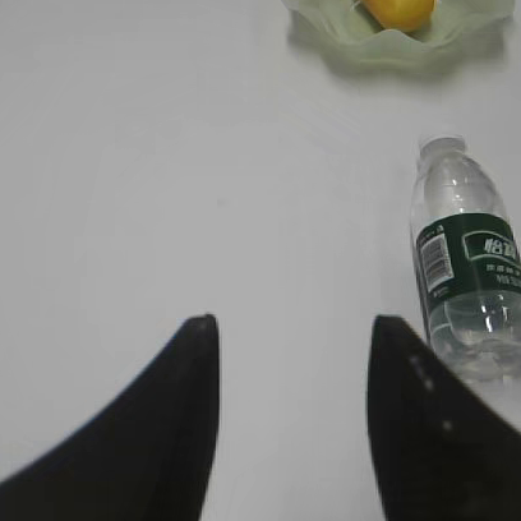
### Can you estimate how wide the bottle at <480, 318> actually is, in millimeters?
about 59 millimeters

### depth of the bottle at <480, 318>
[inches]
about 13.5 inches

